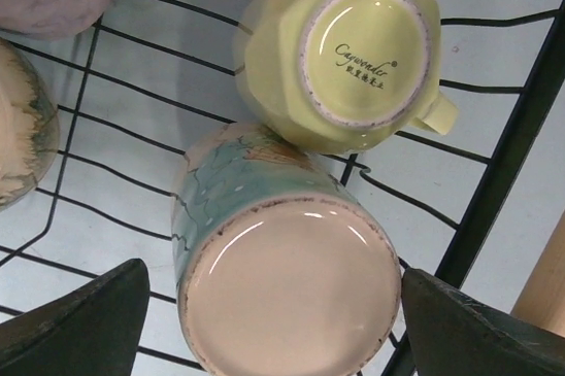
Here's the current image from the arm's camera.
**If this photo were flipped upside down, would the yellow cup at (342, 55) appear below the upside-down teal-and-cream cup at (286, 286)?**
yes

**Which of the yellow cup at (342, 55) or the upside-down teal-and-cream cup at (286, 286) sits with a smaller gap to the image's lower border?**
the upside-down teal-and-cream cup

